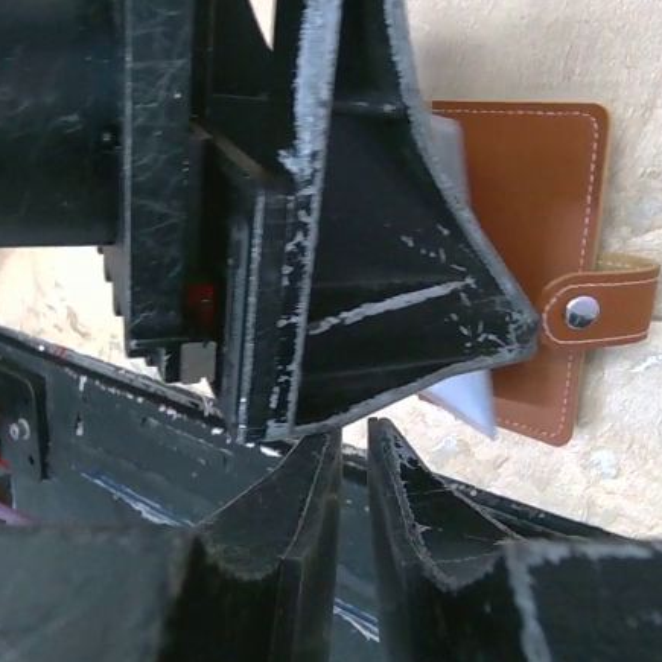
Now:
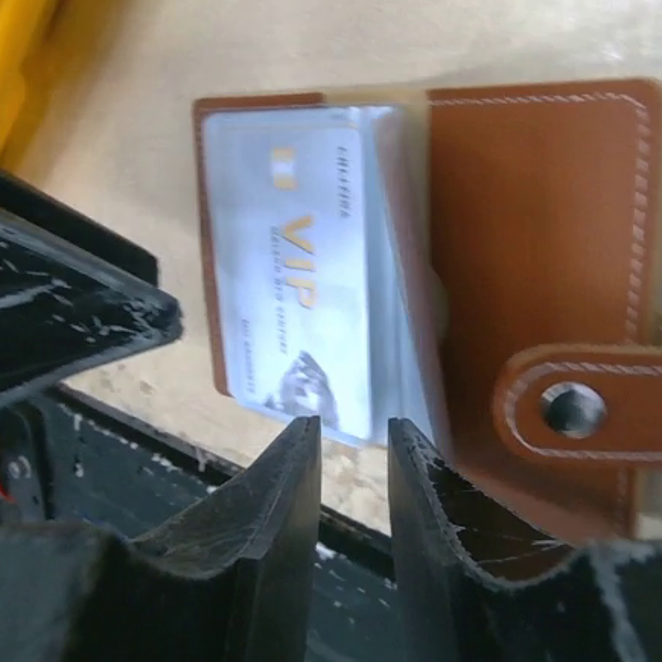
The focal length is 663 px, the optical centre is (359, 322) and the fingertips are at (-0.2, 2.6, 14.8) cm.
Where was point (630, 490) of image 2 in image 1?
[574, 382]
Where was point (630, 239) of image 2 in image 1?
[585, 204]
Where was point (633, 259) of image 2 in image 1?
[586, 217]
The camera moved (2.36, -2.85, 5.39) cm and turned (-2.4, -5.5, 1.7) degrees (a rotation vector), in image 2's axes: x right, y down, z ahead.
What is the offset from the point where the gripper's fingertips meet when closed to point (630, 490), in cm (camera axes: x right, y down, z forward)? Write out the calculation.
In image 1: (574, 382)
Lens distortion: small
With the camera's turn undone = (574, 382) rotated by (2.4, 5.5, -1.7) degrees = (647, 348)
Shift in y = 348 - 490 = -142 px
Pixels from centre = 348 - 322 = 26 px
Depth = (focal length * move down - pixels from centre * move ahead) / shift = (663 * (-2.85) - 26 * 5.39) / (-142) = (-1889.55 - 140.14) / (-142) = -2029.69 / (-142) = 14.3 cm
Right of the camera = (x - centre x) * depth / focal length = (630 - 359) * 14.3 / 663 = 5.8 cm
Down from the camera = (y - centre y) * depth / focal length = (490 - 322) * 14.3 / 663 = 3.6 cm
From the fingertips = (right, down, depth) - fingertips = (5.8, 3.6, 14.3) - (-0.2, 2.6, 14.8) = (6.0, 1.0, -0.5) cm
If I closed now, would that point be between the fingertips? no
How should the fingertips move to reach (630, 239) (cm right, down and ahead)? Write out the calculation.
In image 1: (585, 204)
Lens distortion: small
With the camera's turn undone = (585, 204) rotated by (2.4, 5.5, -1.7) degrees = (657, 162)
Shift in y = 162 - 239 = -77 px
Pixels from centre = 162 - 322 = -160 px
Depth = (focal length * move down - pixels from centre * move ahead) / shift = (663 * (-2.85) - (-160) * 5.39) / (-77) = (-1889.55 - (-862.4)) / (-77) = -1027.15 / (-77) = 13.3 cm
Right of the camera = (x - centre x) * depth / focal length = (630 - 359) * 13.3 / 663 = 5.4 cm
Down from the camera = (y - centre y) * depth / focal length = (239 - 322) * 13.3 / 663 = -1.7 cm
From the fingertips = (right, down, depth) - fingertips = (5.4, -1.7, 13.3) - (-0.2, 2.6, 14.8) = (5.6, -4.3, -1.5) cm
If I closed now, would that point be between the fingertips? no
